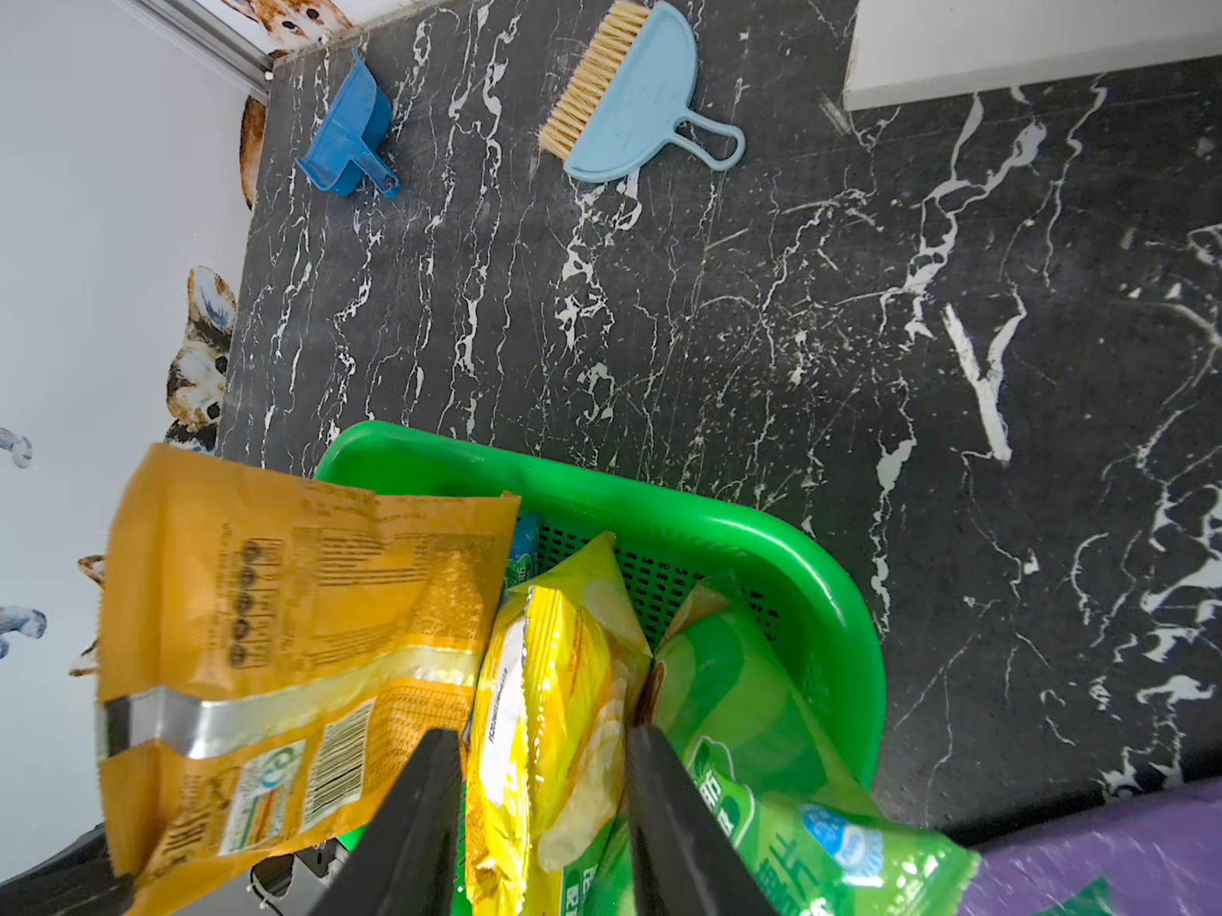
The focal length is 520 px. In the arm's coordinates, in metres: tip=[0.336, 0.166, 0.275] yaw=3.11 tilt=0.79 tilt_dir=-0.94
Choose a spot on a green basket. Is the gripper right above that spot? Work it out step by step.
Green basket: at (802, 593)
Spot straight below the gripper: (774, 600)
Offset right in the image ~ 0.025 m
Offset up in the image ~ 0.013 m
Image right, in the arm's axes = (cos(yaw), sin(yaw)) = (cos(3.11), sin(3.11)) = (-1.000, 0.032)
Image up, in the arm's axes = (-sin(yaw), cos(yaw)) = (-0.032, -1.000)
Move = offset right * image right + offset up * image up = 0.025 * (-1.000, 0.032) + 0.013 * (-0.032, -1.000) = (-0.025, -0.012) m
New position = tip + move = (0.336, 0.166) + (-0.025, -0.012) = (0.311, 0.154) m
Length of the move = sqrt((-0.025)**2 + (-0.012)**2) = 0.028 m
Lined up (within 0.02 m)? 0.028 >= 0.02, so no
